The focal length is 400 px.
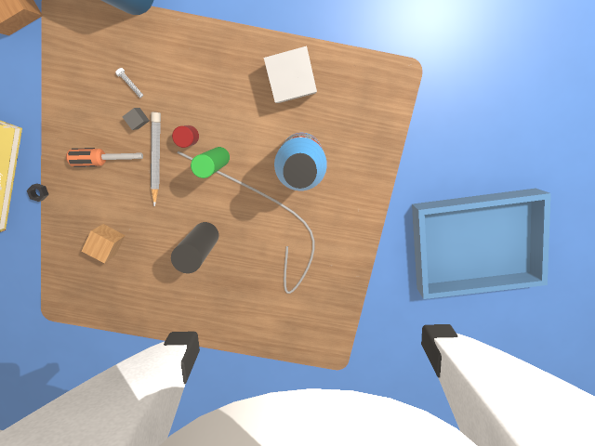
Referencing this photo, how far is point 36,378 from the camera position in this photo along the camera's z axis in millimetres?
585

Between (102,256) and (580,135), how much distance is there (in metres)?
0.601

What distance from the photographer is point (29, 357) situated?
0.575 metres

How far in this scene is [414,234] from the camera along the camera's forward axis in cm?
50.9

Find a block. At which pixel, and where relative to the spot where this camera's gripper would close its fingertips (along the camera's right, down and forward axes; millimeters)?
(290, 74), offset (-11, -192, 293)

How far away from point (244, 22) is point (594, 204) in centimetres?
48.1

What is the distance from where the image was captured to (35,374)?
0.583 metres

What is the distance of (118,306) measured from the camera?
547 millimetres

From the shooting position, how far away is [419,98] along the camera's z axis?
0.465 metres

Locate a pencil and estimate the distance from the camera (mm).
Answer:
[155, 154], 478 mm

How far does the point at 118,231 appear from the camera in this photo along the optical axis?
51.7cm

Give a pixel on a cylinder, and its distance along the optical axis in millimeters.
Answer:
(209, 162), 403 millimeters

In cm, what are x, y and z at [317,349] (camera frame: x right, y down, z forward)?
(2.8, 18.0, 56.0)

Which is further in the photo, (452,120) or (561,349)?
(561,349)

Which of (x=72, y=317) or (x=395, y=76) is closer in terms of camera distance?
(x=395, y=76)

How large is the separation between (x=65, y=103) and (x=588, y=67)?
2.008 feet

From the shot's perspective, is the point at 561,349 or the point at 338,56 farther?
the point at 561,349

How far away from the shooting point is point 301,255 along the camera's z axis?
1.709ft

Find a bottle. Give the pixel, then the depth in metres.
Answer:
(300, 163), 0.346 metres

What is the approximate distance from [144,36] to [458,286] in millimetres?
486

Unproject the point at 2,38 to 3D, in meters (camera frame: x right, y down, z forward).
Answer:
(-0.341, -0.213, 0.456)

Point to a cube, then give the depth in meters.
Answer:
(136,118), 0.459 meters
